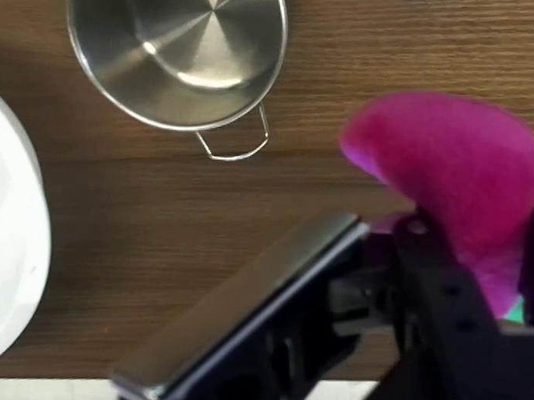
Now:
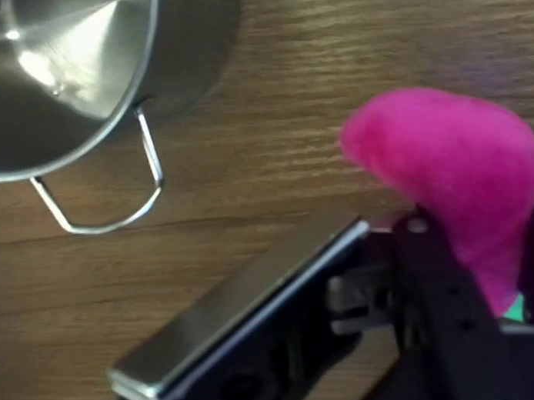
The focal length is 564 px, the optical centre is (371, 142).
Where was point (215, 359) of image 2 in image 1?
on the gripper
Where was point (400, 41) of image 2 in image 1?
[388, 58]
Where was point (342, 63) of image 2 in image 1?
[352, 67]
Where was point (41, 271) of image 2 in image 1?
[136, 184]
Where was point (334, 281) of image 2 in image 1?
on the gripper
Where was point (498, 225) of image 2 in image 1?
on the gripper
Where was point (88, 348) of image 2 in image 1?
[166, 235]
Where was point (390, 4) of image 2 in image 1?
[384, 35]
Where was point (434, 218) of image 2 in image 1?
on the gripper
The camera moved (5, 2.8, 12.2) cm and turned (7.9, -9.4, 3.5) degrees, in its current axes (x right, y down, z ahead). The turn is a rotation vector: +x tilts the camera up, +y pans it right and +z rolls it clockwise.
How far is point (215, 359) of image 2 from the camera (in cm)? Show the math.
Match in image 1: it moves with the camera, so can't triangulate
Depth ~ 8.7 cm
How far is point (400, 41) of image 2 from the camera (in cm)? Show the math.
Match in image 1: (388, 58)
Lens distortion: small
Corrected for the turn = (388, 58) rotated by (-7.9, 9.4, -3.5) degrees = (478, 132)
Parallax in y = 132 - 41 = 91 px
Pixels from centre = 132 - 142 = -10 px
Depth = (focal length * move down - pixels from centre * move ahead) / parallax = (564 * 2.8 - (-10) * 12.2) / 91 = (1579.2 - (-122)) / 91 = 1701.2 / 91 = 18.7 cm
